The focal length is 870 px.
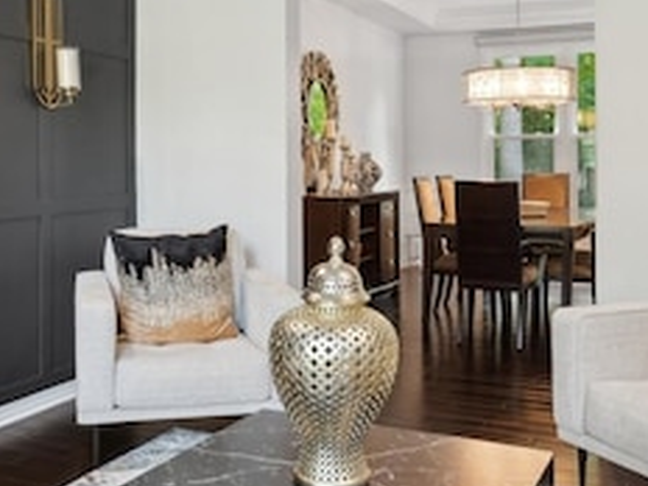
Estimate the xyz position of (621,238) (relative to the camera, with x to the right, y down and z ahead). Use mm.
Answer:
(1215, -32, 3697)

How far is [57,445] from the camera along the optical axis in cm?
340

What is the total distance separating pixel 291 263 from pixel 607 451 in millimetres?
1946

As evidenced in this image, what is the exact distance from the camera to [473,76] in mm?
6705

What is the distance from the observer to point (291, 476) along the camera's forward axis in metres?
2.01

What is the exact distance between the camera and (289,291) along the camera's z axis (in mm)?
3424

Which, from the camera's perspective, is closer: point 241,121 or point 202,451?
point 202,451

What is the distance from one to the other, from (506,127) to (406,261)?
1.75 metres

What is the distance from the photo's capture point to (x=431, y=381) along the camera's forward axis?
4444 millimetres

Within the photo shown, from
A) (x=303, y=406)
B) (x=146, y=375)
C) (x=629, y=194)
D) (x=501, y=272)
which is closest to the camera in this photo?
(x=303, y=406)

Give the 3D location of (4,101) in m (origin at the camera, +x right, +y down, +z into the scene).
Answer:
(-1.37, -0.61, 3.57)

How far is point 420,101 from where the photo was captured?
30.5 ft

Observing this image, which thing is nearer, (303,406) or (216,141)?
(303,406)

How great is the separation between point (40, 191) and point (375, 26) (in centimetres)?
534

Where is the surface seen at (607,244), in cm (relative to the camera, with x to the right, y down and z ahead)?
(117, -1, 372)

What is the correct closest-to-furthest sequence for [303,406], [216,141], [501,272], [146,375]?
[303,406], [146,375], [216,141], [501,272]

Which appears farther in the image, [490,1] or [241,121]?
[490,1]

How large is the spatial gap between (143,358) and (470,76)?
4.37 meters

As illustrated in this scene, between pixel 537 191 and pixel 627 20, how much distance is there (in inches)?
135

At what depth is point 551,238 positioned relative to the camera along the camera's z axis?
561 cm

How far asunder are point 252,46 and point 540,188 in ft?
11.4

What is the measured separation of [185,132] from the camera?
14.5 feet

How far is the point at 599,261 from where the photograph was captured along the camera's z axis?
12.3ft
